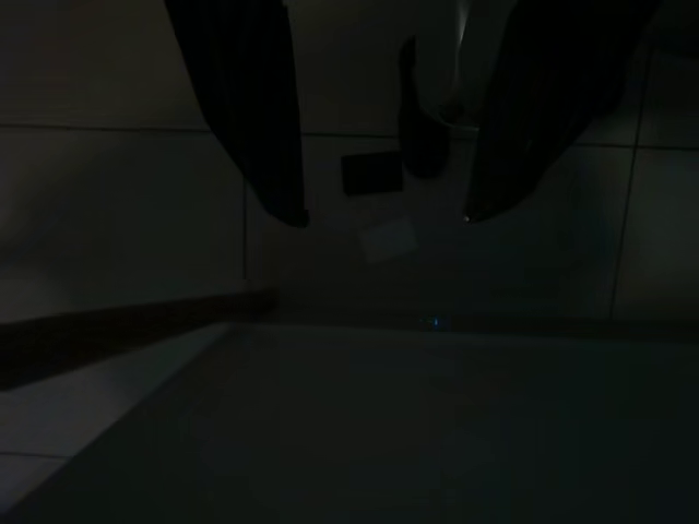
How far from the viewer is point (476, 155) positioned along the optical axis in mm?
98

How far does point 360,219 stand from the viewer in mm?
705

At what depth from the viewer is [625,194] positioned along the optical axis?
2.151 ft

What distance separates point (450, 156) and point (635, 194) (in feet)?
0.947

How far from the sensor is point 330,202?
2.318 ft

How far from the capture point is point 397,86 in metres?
0.649

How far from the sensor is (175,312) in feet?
1.571

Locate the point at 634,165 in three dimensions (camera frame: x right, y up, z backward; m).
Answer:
(0.432, 0.159, -0.644)

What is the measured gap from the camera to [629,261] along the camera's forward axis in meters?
0.677

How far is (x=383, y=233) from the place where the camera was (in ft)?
2.314

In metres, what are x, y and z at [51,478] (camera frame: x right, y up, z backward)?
(-0.201, -0.141, -0.289)

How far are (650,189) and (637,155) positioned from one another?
57 mm

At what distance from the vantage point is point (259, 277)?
728 mm

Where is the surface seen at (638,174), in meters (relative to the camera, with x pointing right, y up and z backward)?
(0.440, 0.147, -0.647)
